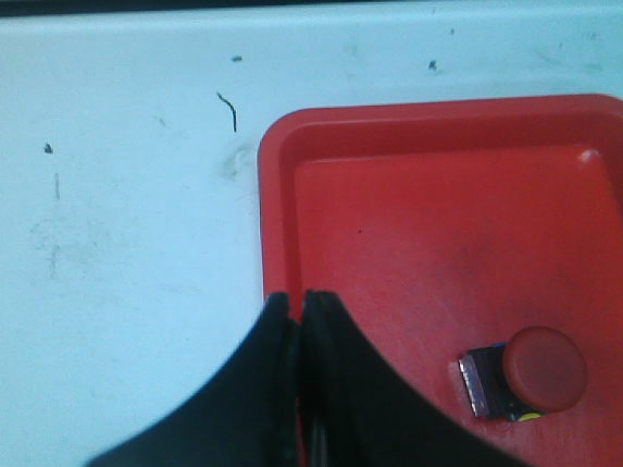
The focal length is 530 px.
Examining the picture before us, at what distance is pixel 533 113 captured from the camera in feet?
1.17

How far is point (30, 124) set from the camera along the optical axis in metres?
0.38

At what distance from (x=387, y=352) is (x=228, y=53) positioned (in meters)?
0.25

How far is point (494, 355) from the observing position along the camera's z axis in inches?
11.37

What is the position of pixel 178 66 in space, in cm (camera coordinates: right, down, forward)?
(-10.0, -12.6, 39.8)

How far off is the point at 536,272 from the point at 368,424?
0.31 meters

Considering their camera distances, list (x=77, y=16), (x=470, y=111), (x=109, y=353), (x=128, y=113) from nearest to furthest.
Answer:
(x=109, y=353)
(x=470, y=111)
(x=128, y=113)
(x=77, y=16)

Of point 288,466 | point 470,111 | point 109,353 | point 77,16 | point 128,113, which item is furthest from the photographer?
point 77,16

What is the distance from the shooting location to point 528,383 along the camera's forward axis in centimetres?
24.7

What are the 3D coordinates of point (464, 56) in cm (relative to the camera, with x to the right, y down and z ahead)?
(12.0, -13.8, 41.4)

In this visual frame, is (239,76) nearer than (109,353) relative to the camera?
No

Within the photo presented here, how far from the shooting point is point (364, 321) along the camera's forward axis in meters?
0.33

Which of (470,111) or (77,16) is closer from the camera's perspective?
(470,111)

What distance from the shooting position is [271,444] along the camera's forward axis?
6.7cm

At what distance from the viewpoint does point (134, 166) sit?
1.204ft

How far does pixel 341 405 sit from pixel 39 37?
423 mm

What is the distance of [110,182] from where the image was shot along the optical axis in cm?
36.2

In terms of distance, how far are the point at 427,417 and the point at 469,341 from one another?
10.63 inches

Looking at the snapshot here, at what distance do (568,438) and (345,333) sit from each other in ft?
0.89

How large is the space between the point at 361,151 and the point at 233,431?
1.029 feet

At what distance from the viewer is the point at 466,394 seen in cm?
31.7

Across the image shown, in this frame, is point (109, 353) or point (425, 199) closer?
point (109, 353)

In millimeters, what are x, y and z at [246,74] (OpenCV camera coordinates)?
(-49, -120, 398)
